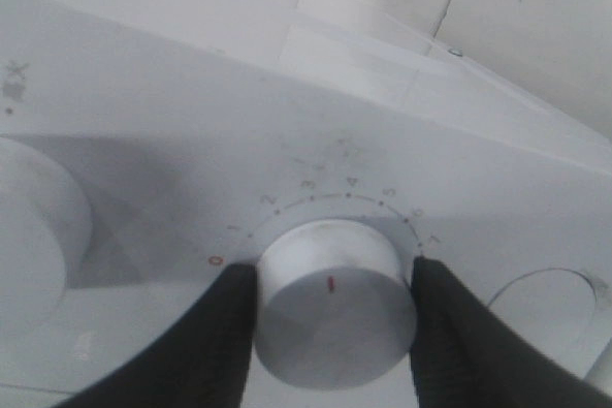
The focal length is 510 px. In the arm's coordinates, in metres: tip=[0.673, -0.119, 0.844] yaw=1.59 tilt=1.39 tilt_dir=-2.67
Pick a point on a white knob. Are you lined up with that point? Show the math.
White knob: pixel (26, 229)
Spot straight below the gripper: (330, 302)
Offset right in the image ≈ 0.010 m, after correcting for the viewing angle (in raw pixels, the point is left of the landing spot)
Offset up in the image ≈ -0.003 m
Image right, in the arm's axes = (cos(yaw), sin(yaw)) = (cos(1.59), sin(1.59)) = (-0.019, 1.000)
Image up, in the arm's axes = (-sin(yaw), cos(yaw)) = (-1.000, -0.019)
Move = offset right × image right + offset up × image up = 0.010 × (-0.019, 1.000) + (-0.003) × (-1.000, -0.019) = (0.003, 0.010) m
Target = tip + move = (0.673, -0.119) + (0.003, 0.010) = (0.676, -0.109) m
Length of the move = √(0.003² + 0.010²) = 0.010 m
Lined up (within 0.02 m)? 0.010 < 0.02, so yes
